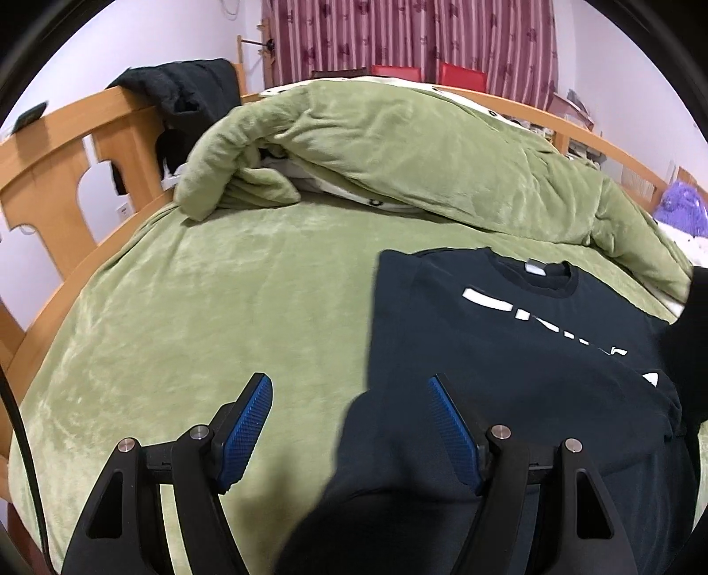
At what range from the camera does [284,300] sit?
32.5 cm

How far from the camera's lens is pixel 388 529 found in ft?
0.47

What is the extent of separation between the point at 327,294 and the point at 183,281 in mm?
234

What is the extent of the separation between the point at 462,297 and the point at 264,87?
2478mm

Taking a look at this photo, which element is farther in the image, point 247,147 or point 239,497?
point 247,147

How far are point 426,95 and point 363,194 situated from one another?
1.027 ft

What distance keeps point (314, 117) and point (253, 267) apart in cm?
29.3

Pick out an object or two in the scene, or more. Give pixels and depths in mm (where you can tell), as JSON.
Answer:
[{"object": "dark garment", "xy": [186, 89]}, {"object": "rumpled green duvet", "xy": [398, 150], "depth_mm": 426}, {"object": "green bed cover", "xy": [213, 310], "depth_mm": 317}, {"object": "black T-shirt", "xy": [509, 350], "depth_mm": 247}]

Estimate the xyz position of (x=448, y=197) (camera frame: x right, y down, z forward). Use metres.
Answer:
(0.174, -0.195, 0.431)

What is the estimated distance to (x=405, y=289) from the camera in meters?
0.29

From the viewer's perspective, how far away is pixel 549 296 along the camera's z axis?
307mm

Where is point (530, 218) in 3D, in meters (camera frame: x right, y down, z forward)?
(0.349, -0.173, 0.421)

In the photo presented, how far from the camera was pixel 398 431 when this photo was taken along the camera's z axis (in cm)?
19.6

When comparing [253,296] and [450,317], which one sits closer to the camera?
[450,317]

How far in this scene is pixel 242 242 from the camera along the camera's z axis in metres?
0.43

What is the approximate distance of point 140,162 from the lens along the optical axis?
1.440 ft

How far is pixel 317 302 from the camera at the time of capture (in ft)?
1.05

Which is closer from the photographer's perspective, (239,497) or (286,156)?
(239,497)
